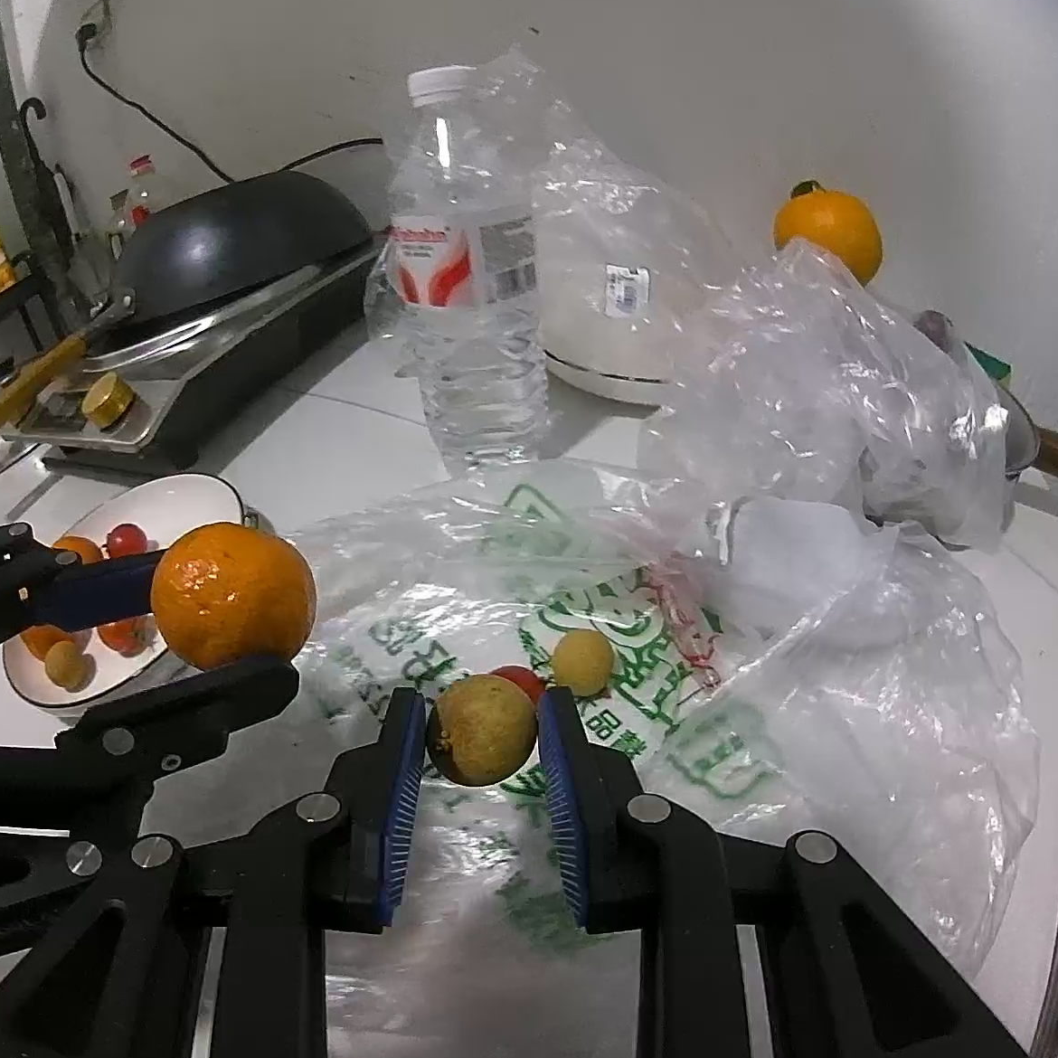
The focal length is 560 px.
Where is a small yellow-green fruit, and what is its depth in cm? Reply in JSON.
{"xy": [481, 730], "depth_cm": 11.5}
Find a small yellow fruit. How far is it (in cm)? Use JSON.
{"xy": [580, 662], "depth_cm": 20.8}
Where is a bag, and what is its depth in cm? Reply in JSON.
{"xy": [760, 734], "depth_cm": 18.4}
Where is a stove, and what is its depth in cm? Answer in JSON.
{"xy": [216, 378], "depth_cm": 37.1}
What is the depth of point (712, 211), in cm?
43.6
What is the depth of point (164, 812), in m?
0.190
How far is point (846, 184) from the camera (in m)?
0.348
